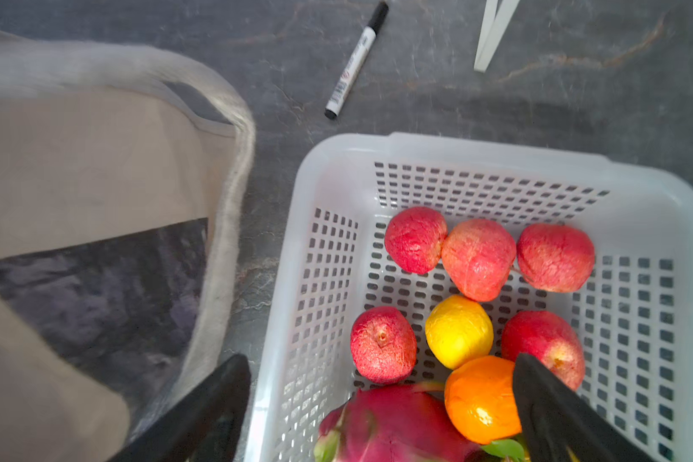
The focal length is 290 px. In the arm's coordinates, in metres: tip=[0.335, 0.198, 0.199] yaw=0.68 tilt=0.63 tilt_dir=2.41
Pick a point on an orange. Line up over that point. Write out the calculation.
Orange: pixel (479, 400)
Where the gripper would land: (399, 294)
Error right in the image ≈ 0.054 m
Error up in the image ≈ -0.053 m
Image right, in the arm's axes = (cos(yaw), sin(yaw)) = (cos(0.68), sin(0.68)) = (0.778, 0.629)
Image up, in the arm's axes = (-sin(yaw), cos(yaw)) = (-0.629, 0.778)
Move = error right · image right + error up · image up = 0.054 · (0.778, 0.629) + (-0.053) · (-0.629, 0.778) = (0.075, -0.007) m
New position = tip + move = (0.335, 0.198) + (0.075, -0.007) = (0.410, 0.191) m
Distance to move = √(0.075² + (-0.007)²) = 0.075 m
Lined up before the move (within 0.02 m)? 0.075 ≥ 0.02, so no
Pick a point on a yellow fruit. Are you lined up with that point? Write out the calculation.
Yellow fruit: pixel (459, 324)
Where the gripper would land: (399, 294)
Error right in the image ≈ 0.048 m
Error up in the image ≈ -0.014 m
Image right, in the arm's axes = (cos(yaw), sin(yaw)) = (cos(0.68), sin(0.68)) = (0.778, 0.629)
Image up, in the arm's axes = (-sin(yaw), cos(yaw)) = (-0.629, 0.778)
Move = error right · image right + error up · image up = 0.048 · (0.778, 0.629) + (-0.014) · (-0.629, 0.778) = (0.046, 0.019) m
New position = tip + move = (0.335, 0.198) + (0.046, 0.019) = (0.381, 0.217) m
Distance to move = √(0.046² + 0.019²) = 0.050 m
Lined up (within 0.02 m)? 0.050 ≥ 0.02, so no
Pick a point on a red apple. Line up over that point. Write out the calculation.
Red apple: pixel (538, 334)
Where the gripper would land: (399, 294)
Error right in the image ≈ 0.107 m
Error up in the image ≈ -0.021 m
Image right, in the arm's axes = (cos(yaw), sin(yaw)) = (cos(0.68), sin(0.68)) = (0.778, 0.629)
Image up, in the arm's axes = (-sin(yaw), cos(yaw)) = (-0.629, 0.778)
Move = error right · image right + error up · image up = 0.107 · (0.778, 0.629) + (-0.021) · (-0.629, 0.778) = (0.096, 0.051) m
New position = tip + move = (0.335, 0.198) + (0.096, 0.051) = (0.431, 0.249) m
Distance to move = √(0.096² + 0.051²) = 0.109 m
Lined up before the move (within 0.02 m)? 0.109 ≥ 0.02, so no
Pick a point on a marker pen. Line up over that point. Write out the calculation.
Marker pen: pixel (369, 34)
Where the gripper would land: (399, 294)
Error right in the image ≈ -0.030 m
Error up in the image ≈ 0.261 m
Image right, in the arm's axes = (cos(yaw), sin(yaw)) = (cos(0.68), sin(0.68)) = (0.778, 0.629)
Image up, in the arm's axes = (-sin(yaw), cos(yaw)) = (-0.629, 0.778)
Move = error right · image right + error up · image up = -0.030 · (0.778, 0.629) + 0.261 · (-0.629, 0.778) = (-0.188, 0.184) m
New position = tip + move = (0.335, 0.198) + (-0.188, 0.184) = (0.147, 0.382) m
Distance to move = √((-0.188)² + 0.184²) = 0.263 m
Lined up before the move (within 0.02 m)? 0.263 ≥ 0.02, so no
